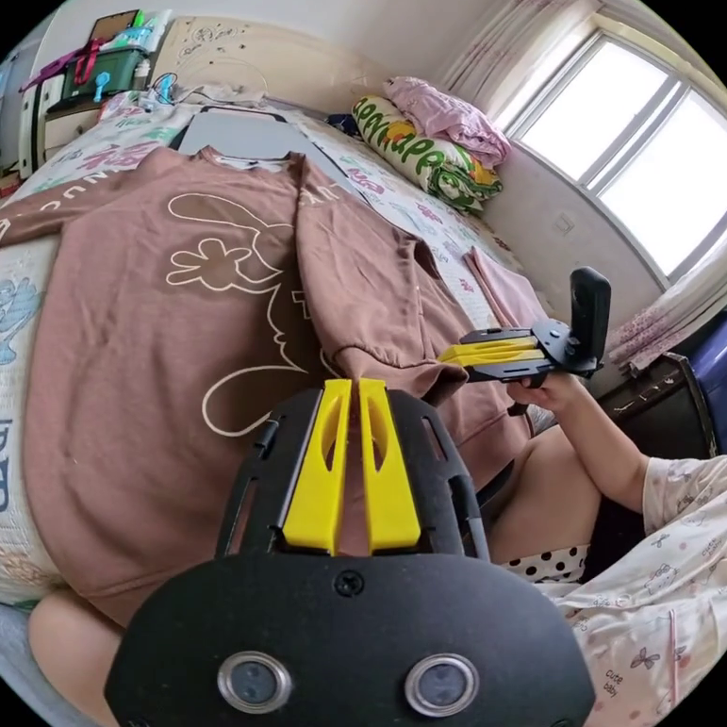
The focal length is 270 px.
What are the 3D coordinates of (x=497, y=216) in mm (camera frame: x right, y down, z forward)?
(1117, -1228, 1858)

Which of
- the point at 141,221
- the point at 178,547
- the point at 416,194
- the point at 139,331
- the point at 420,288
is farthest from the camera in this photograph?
the point at 416,194

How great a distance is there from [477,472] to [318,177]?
0.865 m

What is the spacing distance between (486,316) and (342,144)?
1.599m

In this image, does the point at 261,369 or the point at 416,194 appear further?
the point at 416,194

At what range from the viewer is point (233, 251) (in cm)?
40.6

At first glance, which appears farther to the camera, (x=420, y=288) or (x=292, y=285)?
(x=420, y=288)

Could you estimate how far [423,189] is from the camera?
1.583 metres

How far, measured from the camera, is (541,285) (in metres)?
1.671

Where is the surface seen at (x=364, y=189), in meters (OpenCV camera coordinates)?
(0.008, -0.710, 0.948)

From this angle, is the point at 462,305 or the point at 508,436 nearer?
the point at 508,436

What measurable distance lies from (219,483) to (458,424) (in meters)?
0.369

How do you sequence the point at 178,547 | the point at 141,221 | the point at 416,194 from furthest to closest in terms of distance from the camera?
the point at 416,194 > the point at 141,221 > the point at 178,547

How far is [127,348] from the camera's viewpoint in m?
0.245

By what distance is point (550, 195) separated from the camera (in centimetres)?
146.3

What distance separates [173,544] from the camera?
17.4cm

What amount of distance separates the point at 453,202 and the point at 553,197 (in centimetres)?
79.5

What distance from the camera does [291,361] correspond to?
35.2 centimetres

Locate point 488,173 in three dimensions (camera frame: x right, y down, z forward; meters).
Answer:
(0.992, -1.501, 1.641)

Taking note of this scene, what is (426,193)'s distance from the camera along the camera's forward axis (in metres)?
1.600

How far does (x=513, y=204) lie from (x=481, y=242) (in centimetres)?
73.7

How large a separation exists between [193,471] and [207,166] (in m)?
0.778

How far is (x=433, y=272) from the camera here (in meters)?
0.700
